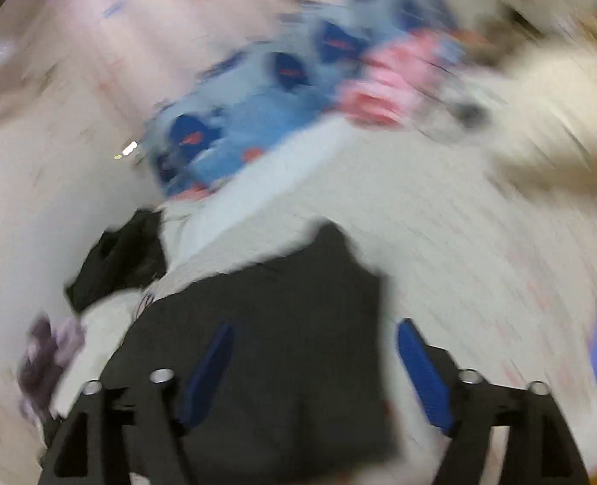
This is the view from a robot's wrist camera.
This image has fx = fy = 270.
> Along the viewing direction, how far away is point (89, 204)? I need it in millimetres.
~1168 mm.
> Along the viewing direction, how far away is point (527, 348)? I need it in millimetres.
~131 mm.
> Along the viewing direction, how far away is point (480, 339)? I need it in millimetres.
~166 mm.
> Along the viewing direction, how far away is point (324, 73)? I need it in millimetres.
~899 mm.
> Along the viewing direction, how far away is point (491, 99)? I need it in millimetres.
~448 mm.
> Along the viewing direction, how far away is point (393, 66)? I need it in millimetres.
~767 mm.
